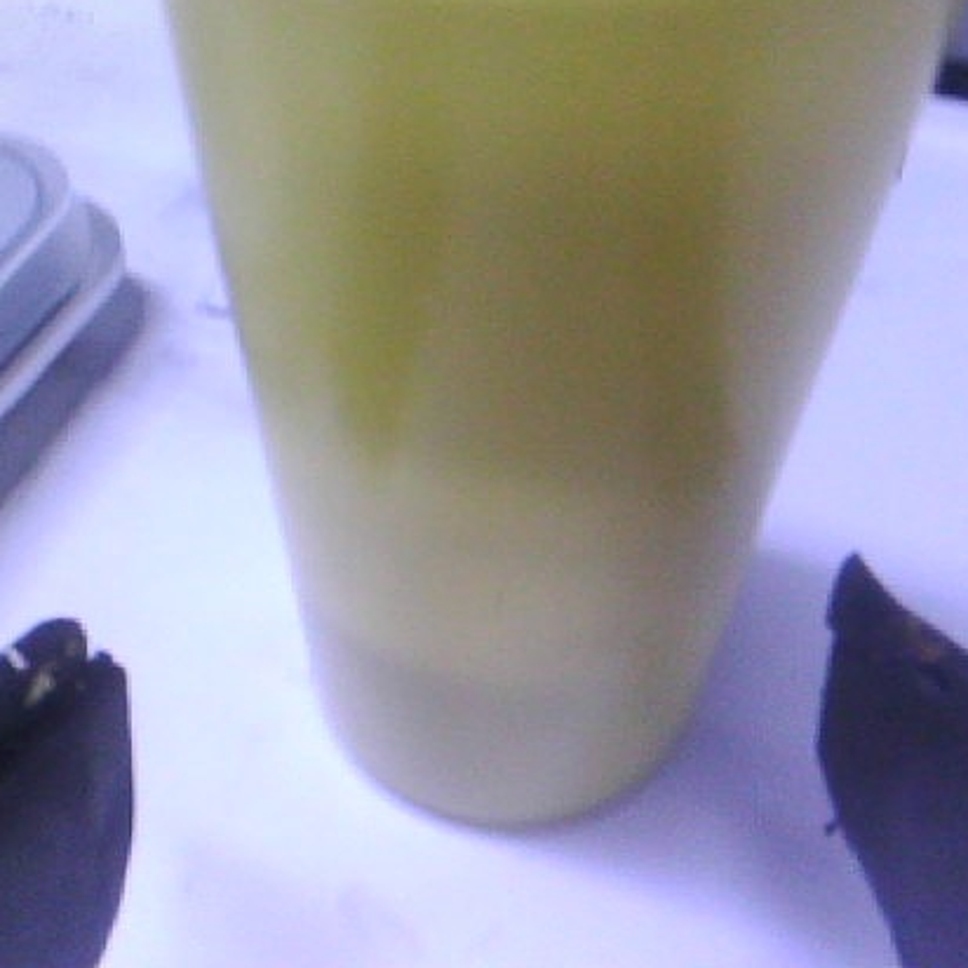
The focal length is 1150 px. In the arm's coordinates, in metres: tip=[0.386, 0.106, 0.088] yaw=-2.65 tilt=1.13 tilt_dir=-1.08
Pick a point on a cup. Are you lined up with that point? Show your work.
Cup: pixel (553, 109)
Where the gripper would land if lowered vertically: (474, 940)
Gap right in the image ~ 0.006 m
Gap up in the image ~ 0.006 m
Image right, in the arm's axes = (cos(yaw), sin(yaw)) = (cos(-2.65), sin(-2.65)) = (-0.882, -0.472)
Image up, in the arm's axes = (-sin(yaw), cos(yaw)) = (0.472, -0.882)
Move = gap right * image right + gap up * image up = 0.006 * (-0.882, -0.472) + 0.006 * (0.472, -0.882) = (-0.002, -0.008) m
New position = tip + move = (0.386, 0.106) + (-0.002, -0.008) = (0.384, 0.098) m
Distance to move = sqrt((-0.002)**2 + (-0.008)**2) = 0.008 m
Lined up (within 0.02 m)? 0.008 < 0.02, so yes
